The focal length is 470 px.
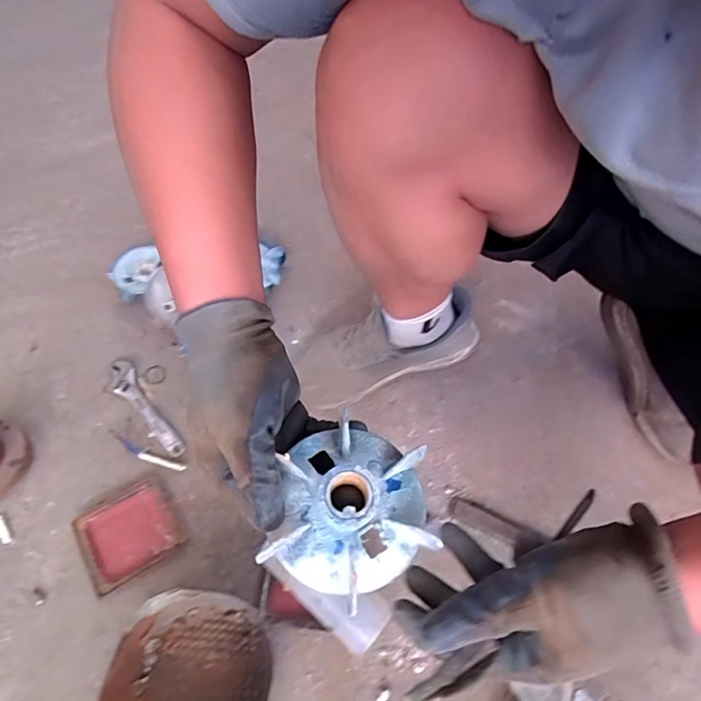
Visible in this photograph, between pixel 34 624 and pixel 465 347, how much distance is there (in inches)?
26.67

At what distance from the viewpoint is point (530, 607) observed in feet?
0.877

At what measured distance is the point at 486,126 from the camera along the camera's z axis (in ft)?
0.942

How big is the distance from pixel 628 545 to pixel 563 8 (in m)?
0.287

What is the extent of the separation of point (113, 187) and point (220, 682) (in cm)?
96.7

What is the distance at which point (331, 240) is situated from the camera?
0.973 metres

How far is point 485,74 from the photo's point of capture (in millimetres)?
262

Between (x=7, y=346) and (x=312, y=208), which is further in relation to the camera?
(x=312, y=208)

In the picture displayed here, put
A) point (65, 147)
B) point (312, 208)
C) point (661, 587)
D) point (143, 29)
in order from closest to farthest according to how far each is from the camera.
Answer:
point (661, 587) → point (143, 29) → point (312, 208) → point (65, 147)

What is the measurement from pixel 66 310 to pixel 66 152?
0.539 meters

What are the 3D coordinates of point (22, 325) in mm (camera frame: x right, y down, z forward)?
(-565, -43, 814)

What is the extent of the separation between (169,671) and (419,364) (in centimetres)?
49.9

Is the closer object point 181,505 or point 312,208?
point 181,505

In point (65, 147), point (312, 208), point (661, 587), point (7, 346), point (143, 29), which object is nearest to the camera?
point (661, 587)

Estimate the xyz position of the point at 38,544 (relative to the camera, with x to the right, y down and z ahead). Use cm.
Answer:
(-41.6, 25.9, 63.2)

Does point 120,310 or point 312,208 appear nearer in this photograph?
point 120,310

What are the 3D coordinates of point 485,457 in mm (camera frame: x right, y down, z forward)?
(204, 162, 719)

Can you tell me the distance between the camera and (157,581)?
0.606 metres

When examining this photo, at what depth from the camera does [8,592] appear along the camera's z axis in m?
0.599

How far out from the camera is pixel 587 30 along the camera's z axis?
218 millimetres

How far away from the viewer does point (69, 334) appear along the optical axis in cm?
80.5

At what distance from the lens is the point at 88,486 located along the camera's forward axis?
67.2 cm

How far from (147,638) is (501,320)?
716 millimetres
